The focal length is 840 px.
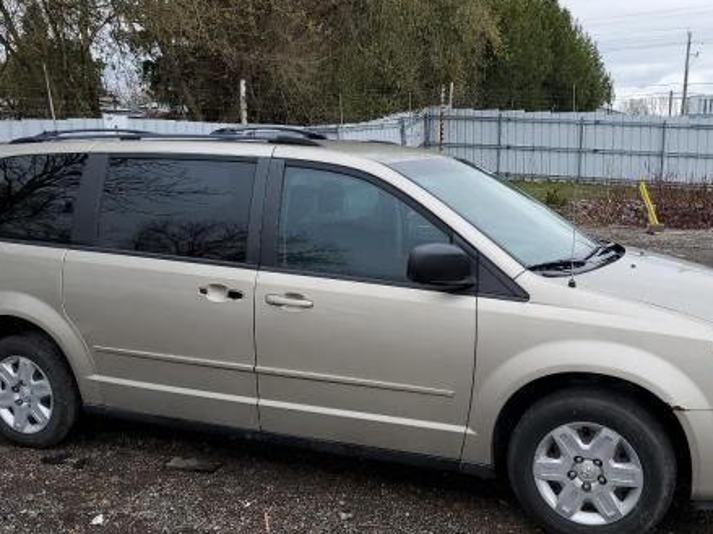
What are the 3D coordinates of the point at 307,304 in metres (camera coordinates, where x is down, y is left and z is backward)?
(0.18, 0.23, -4.01)

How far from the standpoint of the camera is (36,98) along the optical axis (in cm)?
1283

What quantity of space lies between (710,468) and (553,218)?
5.86 feet

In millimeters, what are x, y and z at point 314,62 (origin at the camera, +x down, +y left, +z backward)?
(-4857, 1003, -20354)

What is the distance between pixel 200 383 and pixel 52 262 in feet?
3.69

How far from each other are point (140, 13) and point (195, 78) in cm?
966

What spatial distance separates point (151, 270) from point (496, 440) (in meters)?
1.96

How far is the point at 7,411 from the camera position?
4946mm

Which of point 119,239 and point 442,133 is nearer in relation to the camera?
point 119,239

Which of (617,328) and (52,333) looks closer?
(617,328)

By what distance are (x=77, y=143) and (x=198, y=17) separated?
6412 millimetres

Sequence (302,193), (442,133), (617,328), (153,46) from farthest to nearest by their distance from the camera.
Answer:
(442,133), (153,46), (302,193), (617,328)

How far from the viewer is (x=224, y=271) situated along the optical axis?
4.22 meters

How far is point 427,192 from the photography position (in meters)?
4.01

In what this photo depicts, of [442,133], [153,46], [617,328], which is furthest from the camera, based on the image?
[442,133]

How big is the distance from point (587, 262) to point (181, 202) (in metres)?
2.12

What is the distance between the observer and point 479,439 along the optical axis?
377cm

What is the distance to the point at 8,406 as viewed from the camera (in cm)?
494

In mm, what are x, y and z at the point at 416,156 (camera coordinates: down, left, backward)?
(-586, -320, -4518)

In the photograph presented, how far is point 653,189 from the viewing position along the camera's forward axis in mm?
18465

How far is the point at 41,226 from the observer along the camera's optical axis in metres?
4.80

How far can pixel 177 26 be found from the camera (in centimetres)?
1073

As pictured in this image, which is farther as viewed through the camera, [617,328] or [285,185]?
[285,185]
